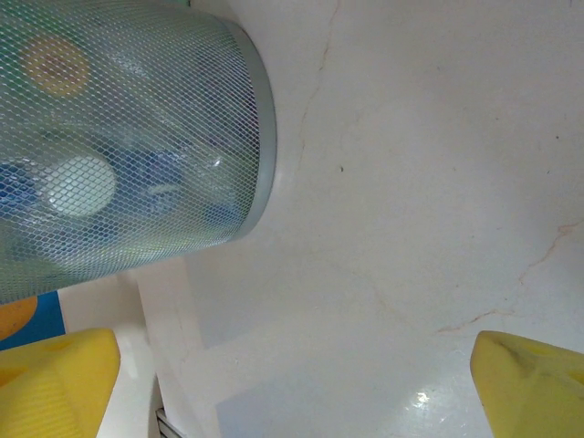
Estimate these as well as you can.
**How far into the scene is the point at (x=27, y=93), counting from the camera, in m? Leave out the unit.**
0.180

**Guess how far the point at (x=419, y=141) is from the lens. Answer in m. Leave out the unit.**
0.187

**The point at (x=81, y=338) or the point at (x=463, y=13): which one is nearer the camera?**
point at (x=81, y=338)

**Find which of the point at (x=278, y=20) and the point at (x=130, y=304) lies farther from the camera.**
point at (x=130, y=304)

